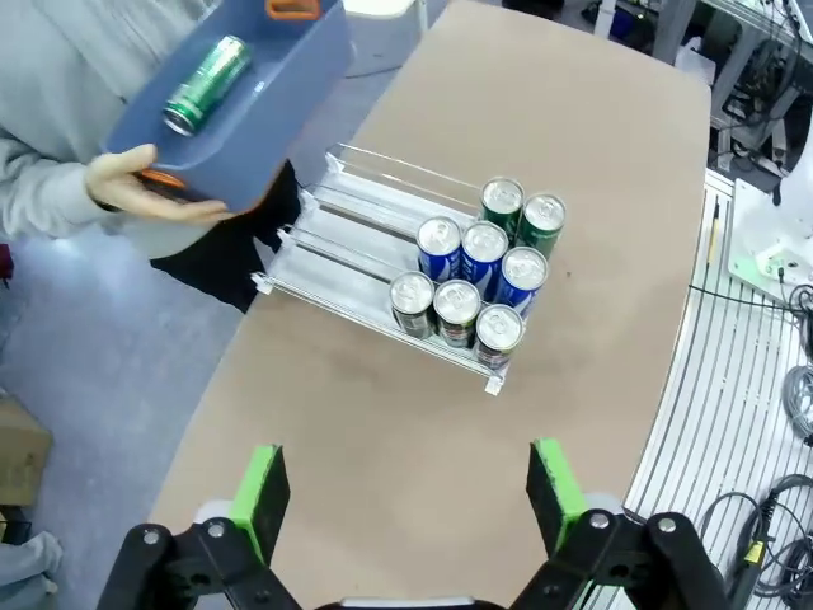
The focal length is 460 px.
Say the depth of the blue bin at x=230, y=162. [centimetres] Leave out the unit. 39.6
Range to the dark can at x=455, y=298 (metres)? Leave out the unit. 0.504
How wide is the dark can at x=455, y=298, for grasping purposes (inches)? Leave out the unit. 1.9
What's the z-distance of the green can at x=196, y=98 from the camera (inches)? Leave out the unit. 17.7
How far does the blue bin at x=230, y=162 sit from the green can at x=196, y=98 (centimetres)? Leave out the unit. 14.0
